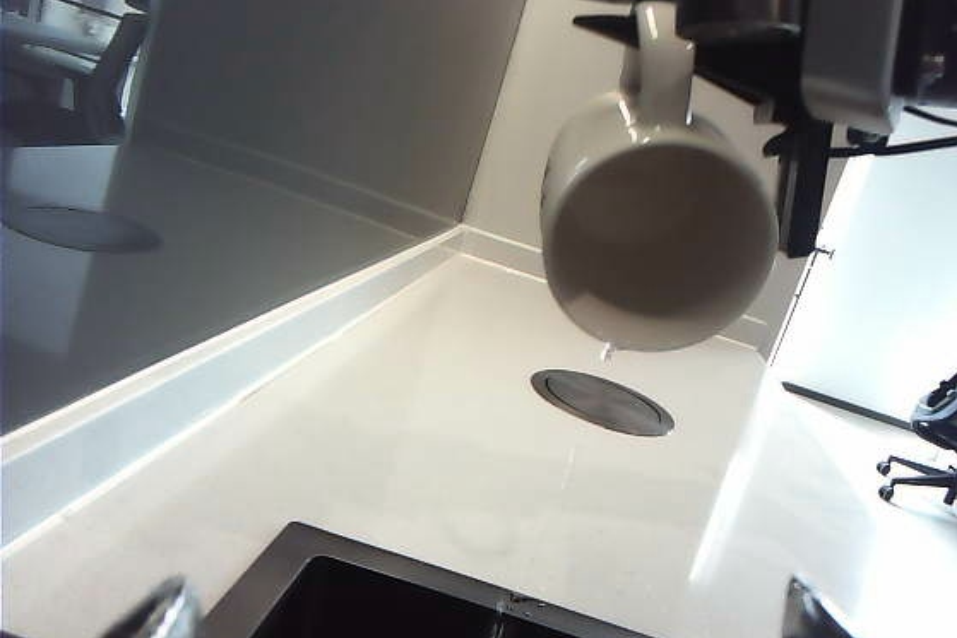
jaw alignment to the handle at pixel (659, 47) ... 4.2 centimetres to the right, then 2.4 centimetres up.
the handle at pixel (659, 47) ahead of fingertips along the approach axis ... 22.3 centimetres.
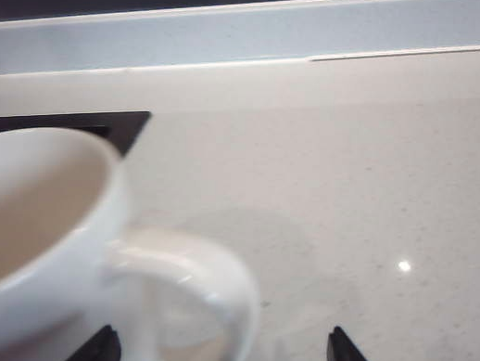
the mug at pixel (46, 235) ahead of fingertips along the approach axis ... 6.4 centimetres.
